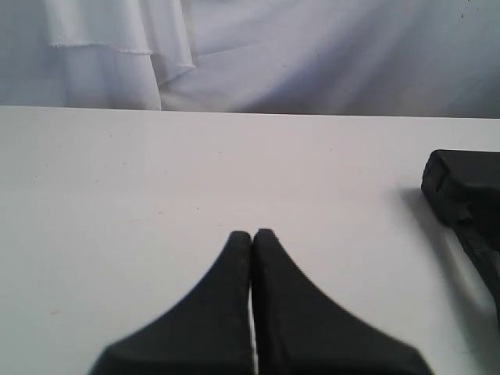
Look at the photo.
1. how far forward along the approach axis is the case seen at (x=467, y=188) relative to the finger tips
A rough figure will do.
approximately 0.26 meters
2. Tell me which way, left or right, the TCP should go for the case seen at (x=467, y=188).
right
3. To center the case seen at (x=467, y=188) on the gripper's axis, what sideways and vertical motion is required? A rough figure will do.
right: 0.22 meters; down: 0.08 meters
